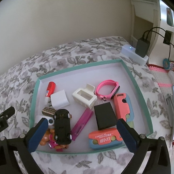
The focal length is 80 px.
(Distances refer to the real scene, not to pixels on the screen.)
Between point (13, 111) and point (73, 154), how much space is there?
163 mm

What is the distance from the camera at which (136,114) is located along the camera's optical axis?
0.168m

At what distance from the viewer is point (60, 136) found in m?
0.129

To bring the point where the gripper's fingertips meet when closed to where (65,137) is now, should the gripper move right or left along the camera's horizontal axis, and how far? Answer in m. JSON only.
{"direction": "left", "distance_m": 0.031}

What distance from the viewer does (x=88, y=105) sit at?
0.170 metres

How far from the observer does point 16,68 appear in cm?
40.7

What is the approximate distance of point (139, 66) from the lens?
0.840ft

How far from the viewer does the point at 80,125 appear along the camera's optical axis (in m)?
0.166

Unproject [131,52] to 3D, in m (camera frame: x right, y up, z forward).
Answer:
(0.174, 0.138, 0.267)

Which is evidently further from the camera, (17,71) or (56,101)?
(17,71)

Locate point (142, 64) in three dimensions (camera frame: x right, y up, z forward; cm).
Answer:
(21.2, 9.2, 25.7)

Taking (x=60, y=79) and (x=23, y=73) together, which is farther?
(x=23, y=73)

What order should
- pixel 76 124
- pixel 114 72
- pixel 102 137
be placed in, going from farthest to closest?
pixel 114 72 > pixel 76 124 > pixel 102 137

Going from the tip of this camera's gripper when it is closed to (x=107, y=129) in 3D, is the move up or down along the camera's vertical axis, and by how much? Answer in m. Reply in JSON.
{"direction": "down", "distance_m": 0.037}

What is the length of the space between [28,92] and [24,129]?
0.146m

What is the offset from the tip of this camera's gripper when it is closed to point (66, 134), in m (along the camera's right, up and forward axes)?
(-0.030, -0.041, 0.008)

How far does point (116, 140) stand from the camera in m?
0.129

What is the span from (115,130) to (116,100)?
2.69 inches

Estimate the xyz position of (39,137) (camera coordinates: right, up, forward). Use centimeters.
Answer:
(-5.3, -5.6, 6.9)

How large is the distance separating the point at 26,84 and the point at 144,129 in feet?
1.448

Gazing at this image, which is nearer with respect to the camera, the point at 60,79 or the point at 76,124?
the point at 76,124

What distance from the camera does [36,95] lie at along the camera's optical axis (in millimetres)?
224

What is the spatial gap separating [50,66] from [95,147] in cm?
32.4

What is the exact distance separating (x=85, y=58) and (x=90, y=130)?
0.807ft

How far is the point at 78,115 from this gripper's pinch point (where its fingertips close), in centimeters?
6.9

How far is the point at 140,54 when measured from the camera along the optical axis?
24.3cm

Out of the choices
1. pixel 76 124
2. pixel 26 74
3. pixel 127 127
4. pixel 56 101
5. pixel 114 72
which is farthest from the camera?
pixel 26 74
